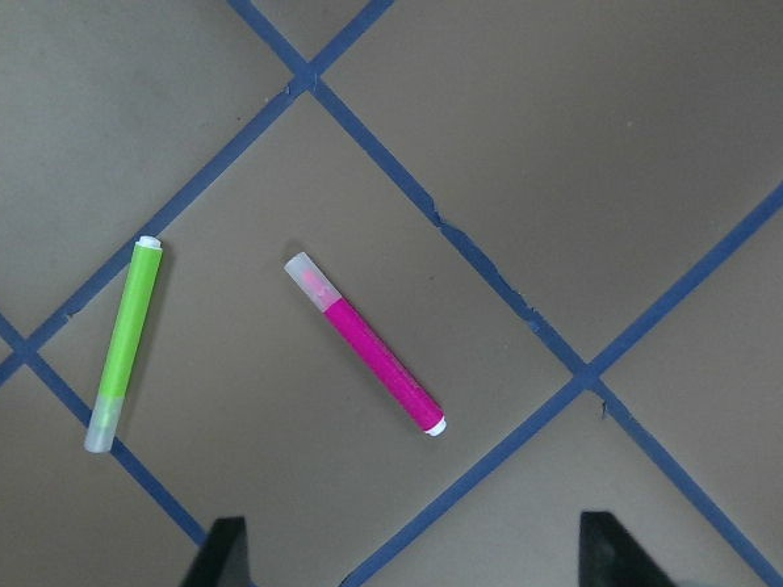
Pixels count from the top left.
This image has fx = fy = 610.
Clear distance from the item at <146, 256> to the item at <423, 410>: 7.3 centimetres
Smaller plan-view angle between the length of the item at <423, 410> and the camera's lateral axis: 50°
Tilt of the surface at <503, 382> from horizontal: 0°
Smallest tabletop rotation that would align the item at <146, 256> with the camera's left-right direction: 74°
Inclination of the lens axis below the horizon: 88°
